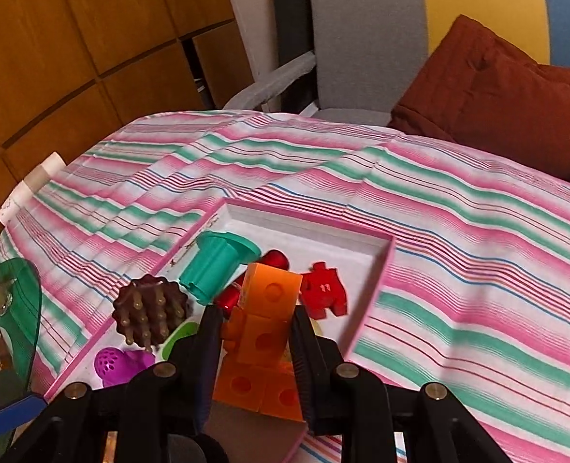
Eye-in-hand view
Work out how far the orange block @ <263, 332> is from the camera's viewpoint. Roughly is fine.
=> It's 11cm away.
Work out how far the spot at pixel <494, 188> is from the camera's viewpoint. Roughly is fine.
=> It's 29cm away.
Work out how far the spot at pixel <463, 247> is from the camera's viewpoint. Roughly is fine.
=> It's 25cm away.
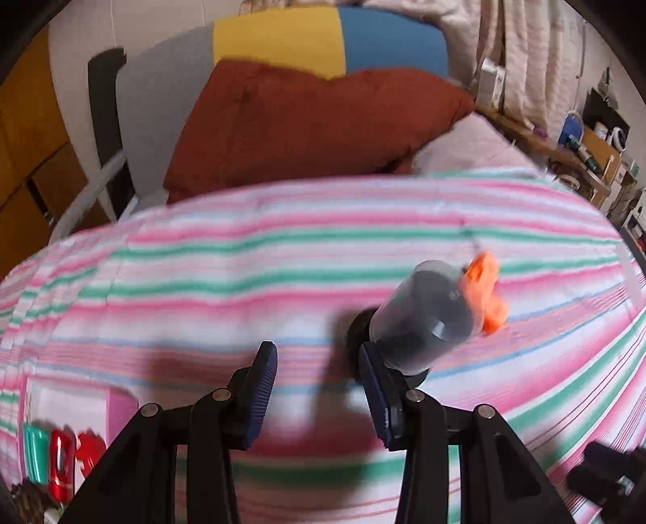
Work out how far the rust-red pillow @ <307, 125> is from the camera's viewpoint. Roughly is fine.
=> It's 29cm away.
Work out how far the dark cylinder @ <424, 319> is from the camera's viewpoint. Roughly is fine.
=> It's 9cm away.
Work out how far the spot at pixel <465, 315> is from the camera's viewpoint. Roughly is fine.
=> It's 9cm away.
